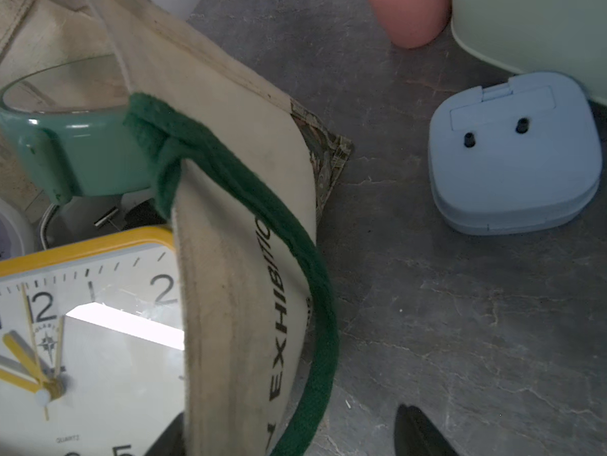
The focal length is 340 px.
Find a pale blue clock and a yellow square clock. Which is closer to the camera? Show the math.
Pale blue clock: pixel (513, 153), depth ≈ 20.7 cm
Yellow square clock: pixel (22, 376), depth ≈ 13.2 cm
Comparison: 13.2 < 20.7
Closer: yellow square clock
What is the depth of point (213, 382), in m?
0.08
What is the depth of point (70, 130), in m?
0.16
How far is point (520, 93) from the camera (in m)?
0.22
